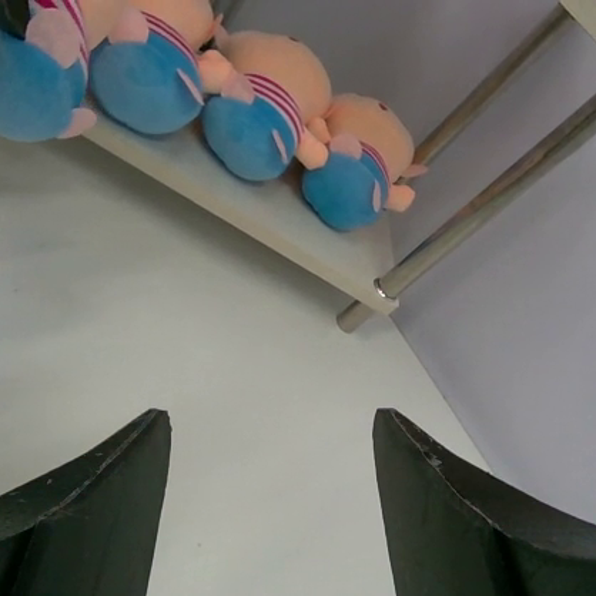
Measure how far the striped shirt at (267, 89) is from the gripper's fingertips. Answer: 0.425 m
